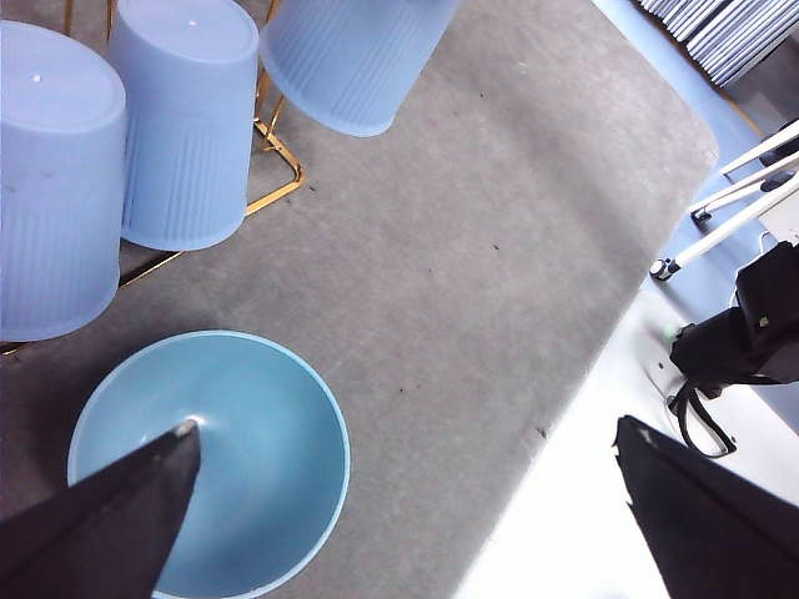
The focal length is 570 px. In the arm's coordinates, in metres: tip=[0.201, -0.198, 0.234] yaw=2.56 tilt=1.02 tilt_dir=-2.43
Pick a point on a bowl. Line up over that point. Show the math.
Bowl: pixel (270, 487)
Going straight down, the gripper lands at: (252, 568)
Error right in the picture ≈ 0.007 m
Error up in the picture ≈ 0.043 m
Picture right, in the arm's axes = (cos(yaw), sin(yaw)) = (cos(2.56), sin(2.56)) = (-0.836, 0.549)
Picture up, in the arm's axes = (-sin(yaw), cos(yaw)) = (-0.549, -0.836)
Move = error right × picture right + error up × picture up = 0.007 × (-0.836, 0.549) + 0.043 × (-0.549, -0.836) = (-0.029, -0.032) m
Goal = tip + move = (0.201, -0.198) + (-0.029, -0.032) = (0.172, -0.230) m
Length of the move = √((-0.029)² + (-0.032)²) = 0.043 m
Already lined up (within 0.02 m)? 0.043 ≥ 0.02, so no
